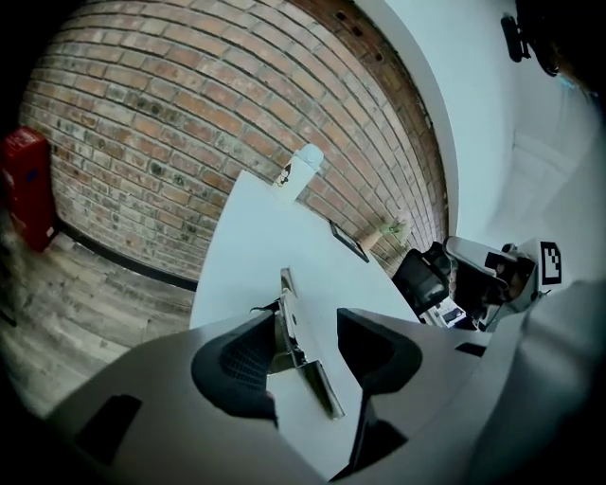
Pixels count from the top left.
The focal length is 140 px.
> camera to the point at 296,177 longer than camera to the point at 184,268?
No.
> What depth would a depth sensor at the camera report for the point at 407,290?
94.0cm.
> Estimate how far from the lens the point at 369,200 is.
62.1cm.
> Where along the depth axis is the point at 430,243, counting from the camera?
112.9cm.
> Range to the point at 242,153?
38.0cm.
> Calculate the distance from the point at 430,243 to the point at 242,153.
164.0cm.
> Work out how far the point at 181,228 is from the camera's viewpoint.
46.3cm.
